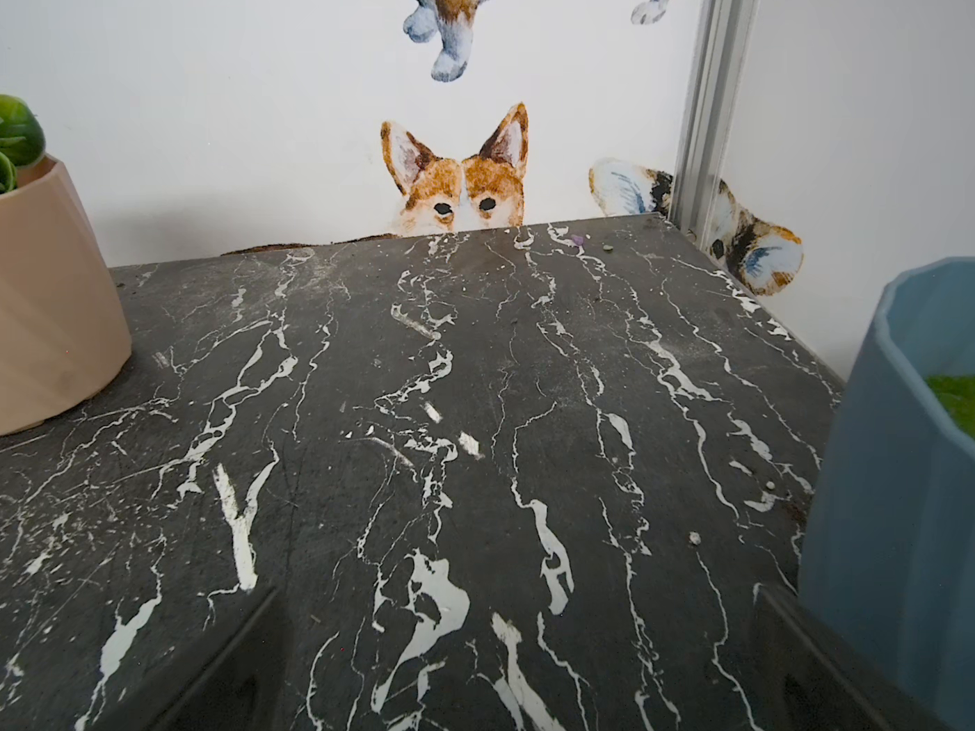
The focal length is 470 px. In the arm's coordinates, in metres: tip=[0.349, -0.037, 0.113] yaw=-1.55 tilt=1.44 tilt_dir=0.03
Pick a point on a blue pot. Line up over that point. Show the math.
Blue pot: at (956, 531)
Going straight down, the gripper lands: below the picture
Error right in the picture ≈ 0.094 m
Error up in the picture ≈ 0.012 m
Picture right, in the arm's axes = (cos(yaw), sin(yaw)) = (cos(-1.55), sin(-1.55)) = (0.021, -1.000)
Picture up, in the arm's axes = (-sin(yaw), cos(yaw)) = (1.000, 0.021)
Move = error right * picture right + error up * picture up = 0.094 * (0.021, -1.000) + 0.012 * (1.000, 0.021) = (0.014, -0.094) m
Target = tip + move = (0.349, -0.037) + (0.014, -0.094) = (0.363, -0.131) m
Length of the move = sqrt(0.014^2 + (-0.094)^2) = 0.095 m
Already lined up (within 0.02 m)? 0.095 >= 0.02, so no
